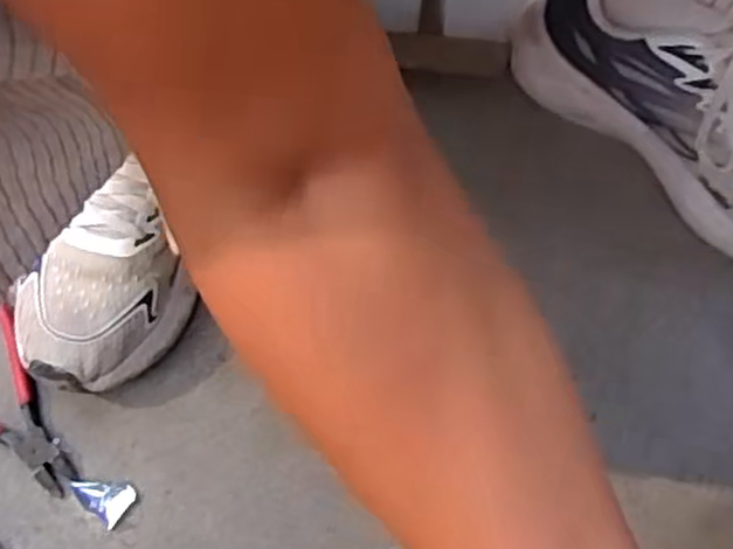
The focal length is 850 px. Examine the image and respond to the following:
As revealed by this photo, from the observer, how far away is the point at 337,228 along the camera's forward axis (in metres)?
0.24

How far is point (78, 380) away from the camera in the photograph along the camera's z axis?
45.5 cm

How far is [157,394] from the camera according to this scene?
0.49 meters

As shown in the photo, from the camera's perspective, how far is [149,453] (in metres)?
0.48

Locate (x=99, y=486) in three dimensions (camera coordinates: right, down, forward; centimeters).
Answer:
(-15.3, 12.1, 46.0)

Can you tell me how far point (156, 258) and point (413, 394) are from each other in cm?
26.7

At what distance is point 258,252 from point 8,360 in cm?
31.3

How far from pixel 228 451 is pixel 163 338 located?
0.08 m

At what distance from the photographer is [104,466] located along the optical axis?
46.8 cm

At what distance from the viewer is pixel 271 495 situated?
472 millimetres

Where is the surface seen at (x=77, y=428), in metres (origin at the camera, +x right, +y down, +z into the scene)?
(-0.170, 0.091, 0.476)

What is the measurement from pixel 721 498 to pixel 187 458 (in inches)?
12.05

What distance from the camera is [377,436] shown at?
0.24 metres

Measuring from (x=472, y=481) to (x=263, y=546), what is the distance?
23.9 centimetres

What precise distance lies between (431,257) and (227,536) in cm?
27.4

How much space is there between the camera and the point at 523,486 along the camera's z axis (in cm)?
25.9

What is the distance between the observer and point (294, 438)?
487 millimetres

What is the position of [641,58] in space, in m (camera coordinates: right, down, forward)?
(0.160, -0.125, 0.544)
